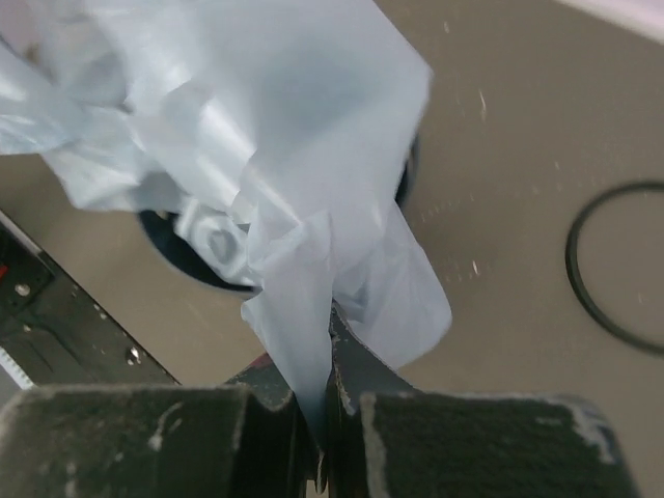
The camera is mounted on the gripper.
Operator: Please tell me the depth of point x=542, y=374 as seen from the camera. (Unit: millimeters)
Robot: Close to 419 millimeters.
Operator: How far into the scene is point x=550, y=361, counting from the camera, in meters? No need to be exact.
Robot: That's 0.42 meters.
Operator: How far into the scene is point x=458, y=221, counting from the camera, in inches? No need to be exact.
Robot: Roughly 19 inches from the viewpoint.
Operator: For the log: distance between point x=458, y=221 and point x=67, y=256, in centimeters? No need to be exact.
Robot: 50 centimeters
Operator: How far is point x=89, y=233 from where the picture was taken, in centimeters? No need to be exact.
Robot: Looks like 54 centimeters.
